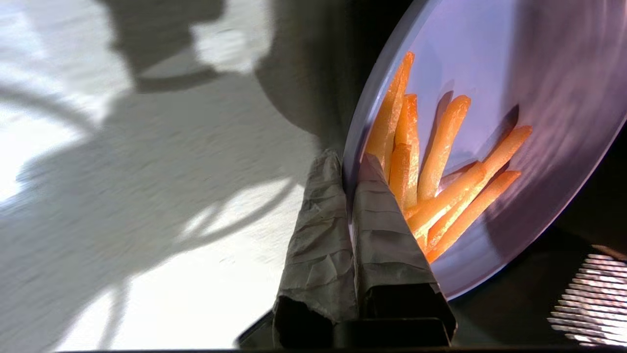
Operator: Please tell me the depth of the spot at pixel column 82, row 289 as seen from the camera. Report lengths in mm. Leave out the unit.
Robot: 167
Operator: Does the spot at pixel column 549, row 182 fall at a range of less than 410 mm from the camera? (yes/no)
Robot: Yes
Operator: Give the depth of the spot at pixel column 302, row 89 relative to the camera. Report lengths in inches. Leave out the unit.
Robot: 7.9
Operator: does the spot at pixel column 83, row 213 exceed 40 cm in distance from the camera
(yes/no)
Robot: No
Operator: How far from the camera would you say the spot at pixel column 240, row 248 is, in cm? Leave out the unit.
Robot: 23.4
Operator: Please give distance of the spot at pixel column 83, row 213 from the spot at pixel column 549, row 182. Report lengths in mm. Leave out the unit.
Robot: 271
